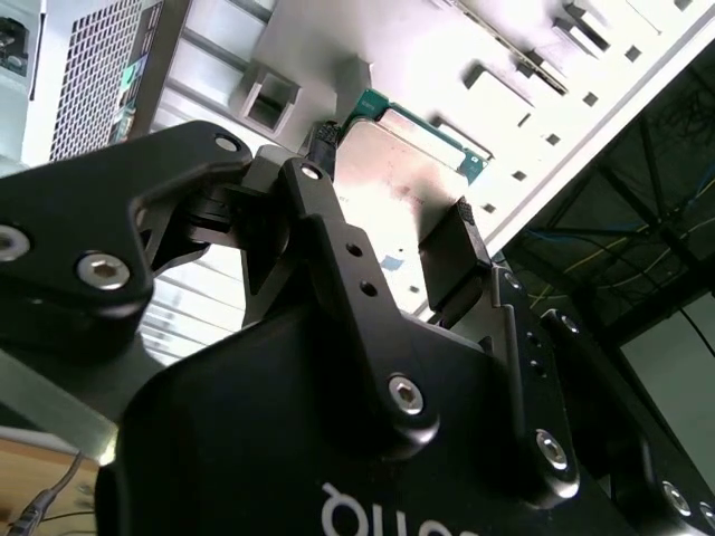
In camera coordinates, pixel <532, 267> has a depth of 1478 mm.
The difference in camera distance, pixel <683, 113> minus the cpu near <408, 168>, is 1062 mm.
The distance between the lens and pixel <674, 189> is 1351 mm.
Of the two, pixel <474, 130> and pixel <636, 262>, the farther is pixel <636, 262>.
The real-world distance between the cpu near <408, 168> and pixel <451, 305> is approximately 46 mm.
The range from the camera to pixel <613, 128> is 365 mm.
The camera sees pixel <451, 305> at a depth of 138 mm.
